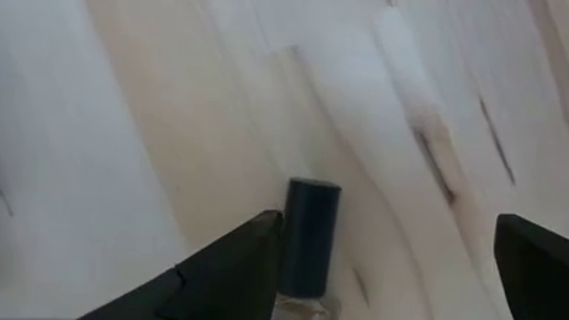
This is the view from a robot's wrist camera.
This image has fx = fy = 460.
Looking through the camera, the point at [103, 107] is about 149 mm away.
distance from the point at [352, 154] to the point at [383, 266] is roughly 37 mm
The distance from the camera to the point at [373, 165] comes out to 142 mm.
